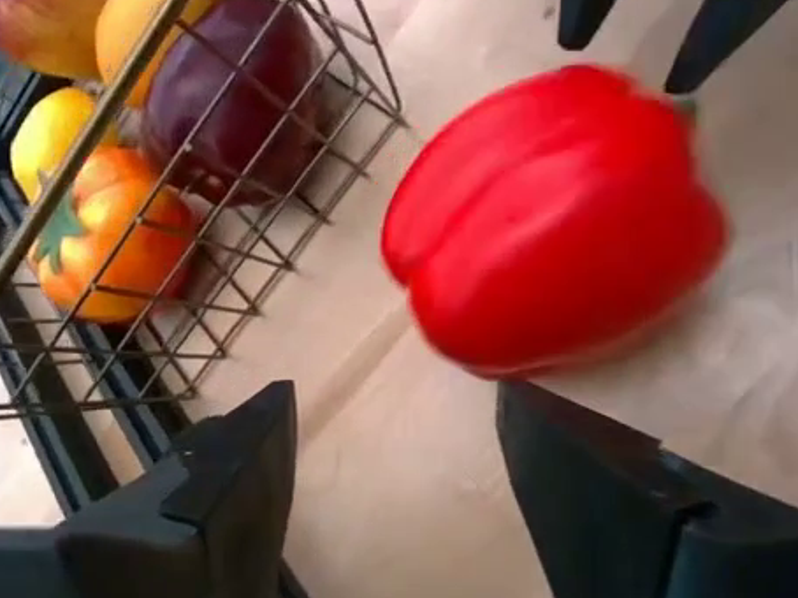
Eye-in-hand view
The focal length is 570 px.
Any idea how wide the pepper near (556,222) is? 2.9in
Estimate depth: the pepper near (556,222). 5.0in
